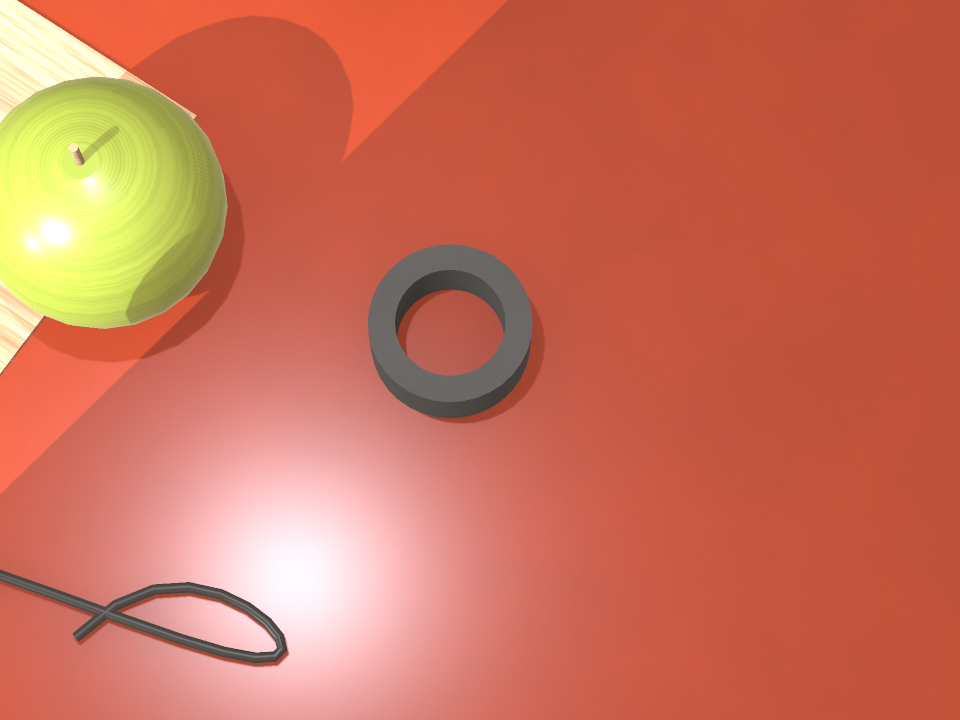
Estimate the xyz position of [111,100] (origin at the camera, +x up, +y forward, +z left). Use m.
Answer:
(0.072, 0.578, 0.102)

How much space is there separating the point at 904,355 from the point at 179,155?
0.726ft

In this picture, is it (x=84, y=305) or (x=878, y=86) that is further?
(x=878, y=86)

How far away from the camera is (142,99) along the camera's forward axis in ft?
1.914

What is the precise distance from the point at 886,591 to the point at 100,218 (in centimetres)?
24.7

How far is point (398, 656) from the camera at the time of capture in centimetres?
59.9

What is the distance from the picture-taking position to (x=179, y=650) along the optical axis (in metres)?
0.599

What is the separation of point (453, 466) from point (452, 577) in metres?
0.033

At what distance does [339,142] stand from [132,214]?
94 millimetres

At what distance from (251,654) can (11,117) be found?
0.165 meters

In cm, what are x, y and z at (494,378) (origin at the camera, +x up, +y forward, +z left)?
(-0.5, 60.2, -0.4)

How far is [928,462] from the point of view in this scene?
2.019ft

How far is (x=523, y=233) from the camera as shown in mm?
634

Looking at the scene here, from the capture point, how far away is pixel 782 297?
62.9cm

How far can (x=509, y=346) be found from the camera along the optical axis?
1.984ft

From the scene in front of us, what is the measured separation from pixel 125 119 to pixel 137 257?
3.8 cm

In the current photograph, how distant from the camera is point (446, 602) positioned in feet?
1.980

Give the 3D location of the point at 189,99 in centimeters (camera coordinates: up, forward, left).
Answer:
(8.0, 64.5, 8.9)

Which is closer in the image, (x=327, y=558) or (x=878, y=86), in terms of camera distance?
(x=327, y=558)

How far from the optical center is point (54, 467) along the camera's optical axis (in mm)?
614
